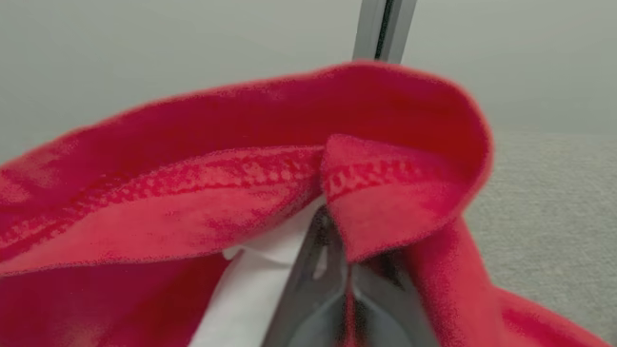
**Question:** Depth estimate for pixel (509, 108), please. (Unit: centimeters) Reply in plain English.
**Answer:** The camera sees pixel (509, 108) at a depth of 68.1 cm.

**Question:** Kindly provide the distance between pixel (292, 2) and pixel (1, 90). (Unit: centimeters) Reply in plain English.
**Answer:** The direct distance between pixel (292, 2) and pixel (1, 90) works out to 34.6 cm.

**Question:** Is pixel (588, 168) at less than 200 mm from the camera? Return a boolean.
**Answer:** false

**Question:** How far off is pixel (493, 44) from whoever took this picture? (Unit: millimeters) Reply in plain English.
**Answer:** Along the camera's viewing axis, pixel (493, 44) is 608 mm out.

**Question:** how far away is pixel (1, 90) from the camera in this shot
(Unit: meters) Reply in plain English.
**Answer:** Pixel (1, 90) is at a depth of 0.563 m.

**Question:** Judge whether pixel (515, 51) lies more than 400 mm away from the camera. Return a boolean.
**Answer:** true

